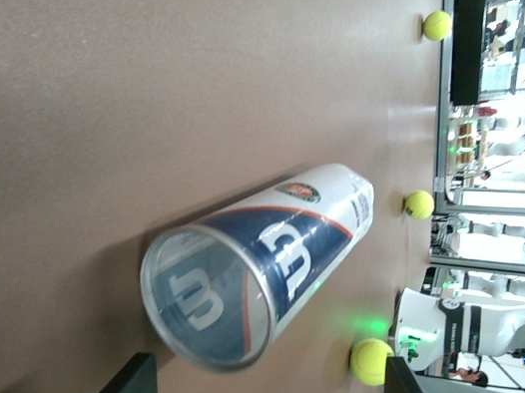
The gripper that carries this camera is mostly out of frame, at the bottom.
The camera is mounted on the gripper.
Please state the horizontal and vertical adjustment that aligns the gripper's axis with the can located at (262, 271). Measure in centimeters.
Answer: Left: 0.4cm; up: 4.4cm.
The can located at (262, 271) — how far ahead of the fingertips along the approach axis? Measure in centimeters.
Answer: Around 1.1cm.
